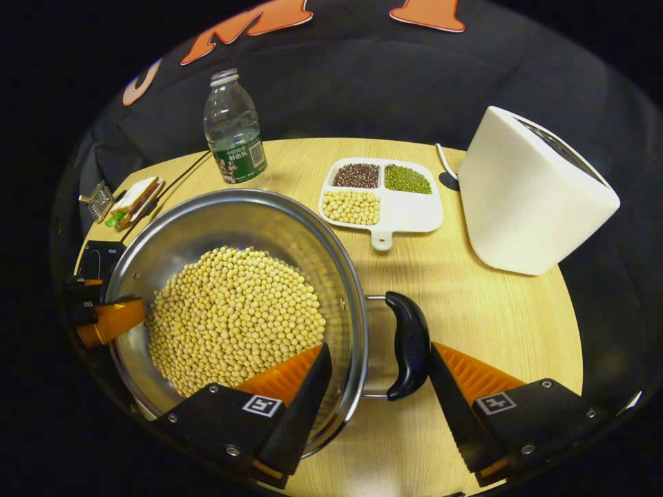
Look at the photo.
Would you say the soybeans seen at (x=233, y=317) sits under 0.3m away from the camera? Yes.
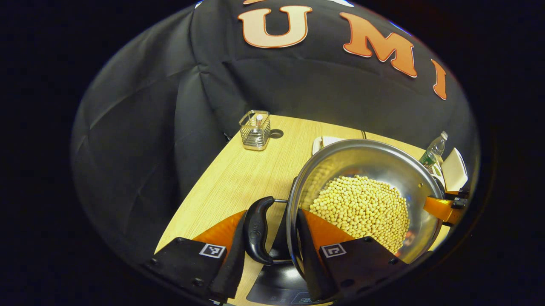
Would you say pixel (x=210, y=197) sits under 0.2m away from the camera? No.
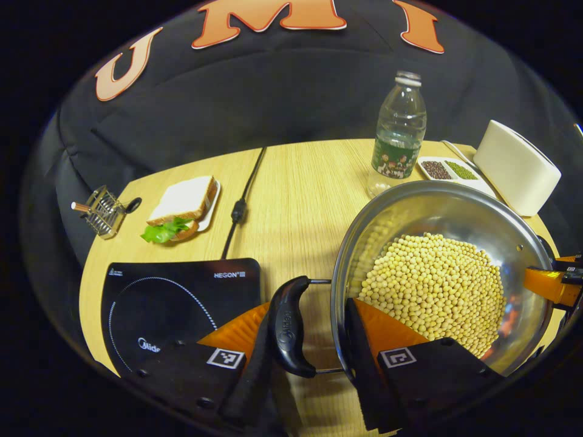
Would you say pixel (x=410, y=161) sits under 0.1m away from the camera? No.
